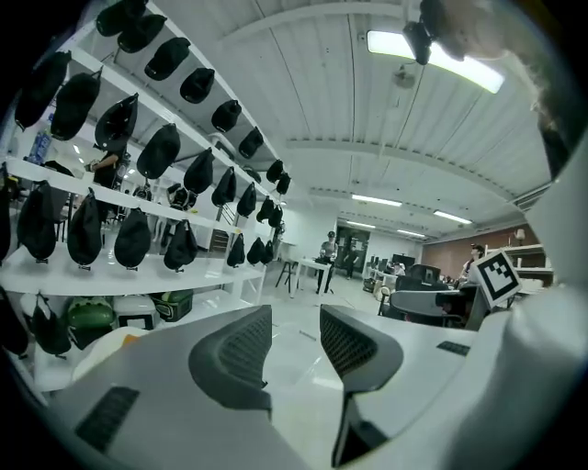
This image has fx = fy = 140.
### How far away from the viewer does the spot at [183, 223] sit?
0.607 m

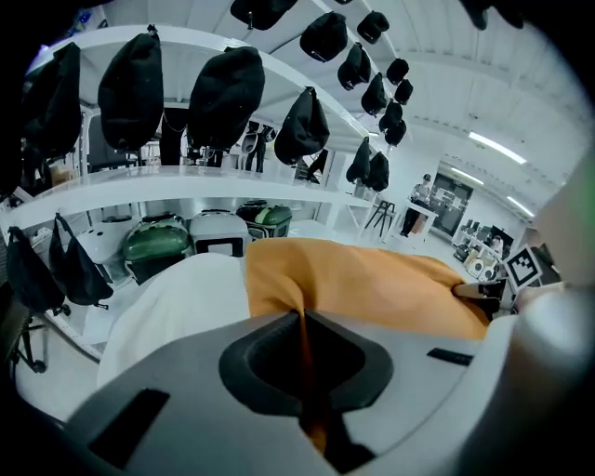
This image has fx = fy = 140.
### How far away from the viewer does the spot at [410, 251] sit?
2.147 m

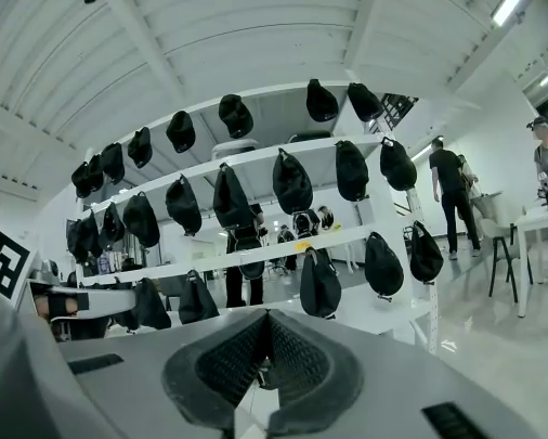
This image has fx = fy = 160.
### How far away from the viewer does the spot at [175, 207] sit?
0.577 m

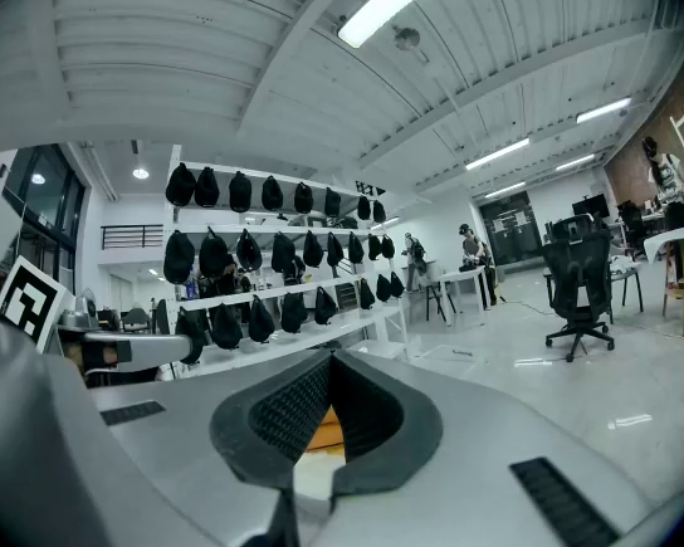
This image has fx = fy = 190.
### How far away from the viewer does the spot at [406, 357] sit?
2.015 m

